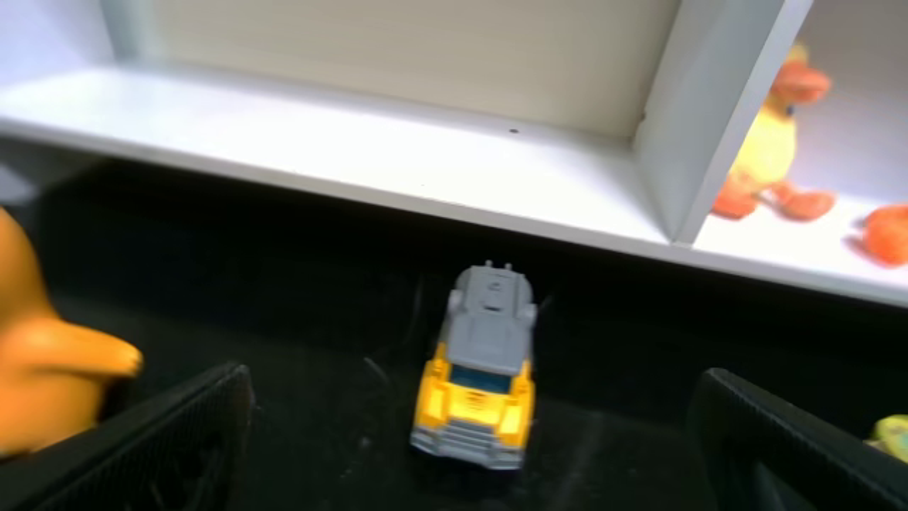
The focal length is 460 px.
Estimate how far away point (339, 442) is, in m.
0.25
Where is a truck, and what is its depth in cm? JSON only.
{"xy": [480, 372], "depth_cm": 22.8}
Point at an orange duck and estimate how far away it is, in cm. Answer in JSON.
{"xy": [41, 361], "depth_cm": 18.8}
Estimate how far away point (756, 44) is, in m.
0.23
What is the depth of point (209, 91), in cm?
42.3
